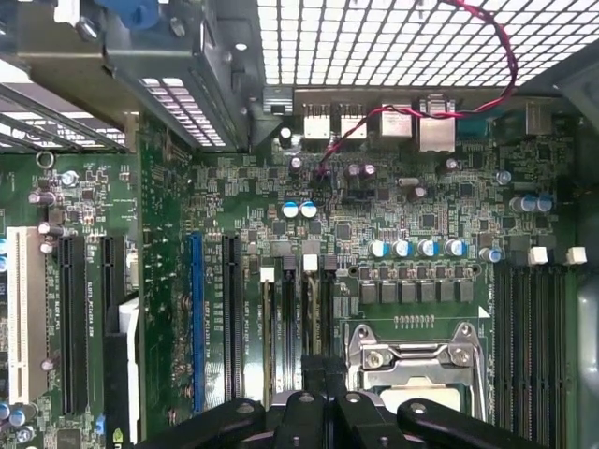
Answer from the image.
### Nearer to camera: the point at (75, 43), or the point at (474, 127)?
The point at (75, 43)

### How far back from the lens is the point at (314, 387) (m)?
About 0.127 metres

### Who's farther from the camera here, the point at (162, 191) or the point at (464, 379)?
The point at (464, 379)

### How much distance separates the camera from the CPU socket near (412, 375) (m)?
About 0.191 metres

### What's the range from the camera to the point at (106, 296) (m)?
About 0.184 metres

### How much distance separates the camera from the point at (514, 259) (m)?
About 0.180 metres

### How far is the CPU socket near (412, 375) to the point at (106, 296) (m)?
About 0.161 metres

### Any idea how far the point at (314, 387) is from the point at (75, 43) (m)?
About 0.120 metres

